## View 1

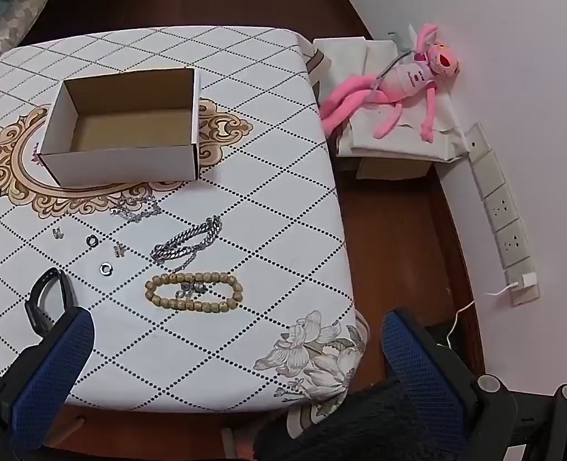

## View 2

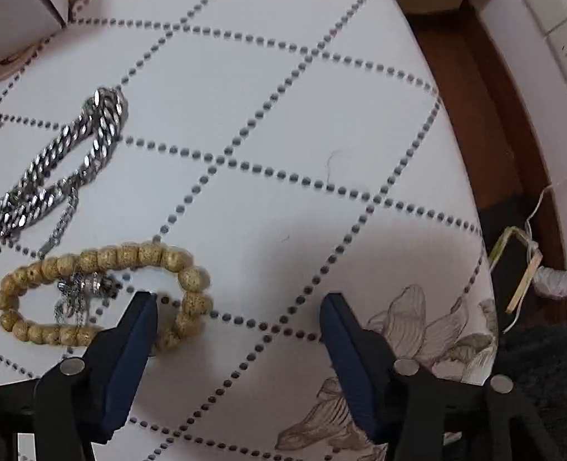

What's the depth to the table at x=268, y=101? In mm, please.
129 mm
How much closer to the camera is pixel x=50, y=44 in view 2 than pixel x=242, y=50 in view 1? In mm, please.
368 mm
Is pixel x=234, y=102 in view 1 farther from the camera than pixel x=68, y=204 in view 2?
Yep
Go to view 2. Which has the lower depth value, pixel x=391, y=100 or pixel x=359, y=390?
Pixel x=359, y=390
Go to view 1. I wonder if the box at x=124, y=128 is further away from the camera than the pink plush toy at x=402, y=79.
Nope
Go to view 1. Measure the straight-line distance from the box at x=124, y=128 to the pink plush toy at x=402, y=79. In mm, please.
712 mm
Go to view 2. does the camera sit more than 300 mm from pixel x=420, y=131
Nope
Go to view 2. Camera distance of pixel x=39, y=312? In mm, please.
116 mm
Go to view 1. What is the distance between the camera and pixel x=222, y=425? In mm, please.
648 mm
